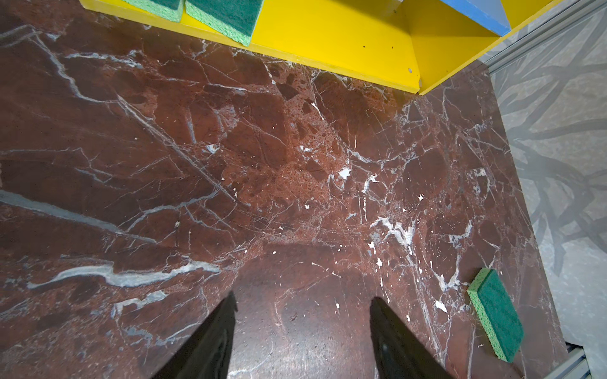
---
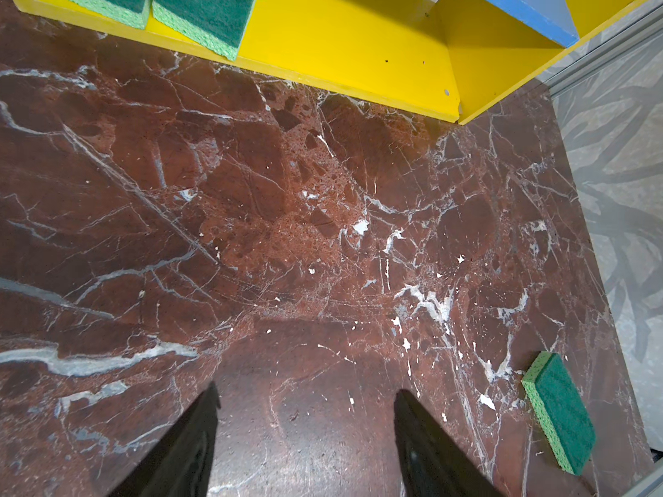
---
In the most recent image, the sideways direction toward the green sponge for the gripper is right.
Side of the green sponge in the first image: right.
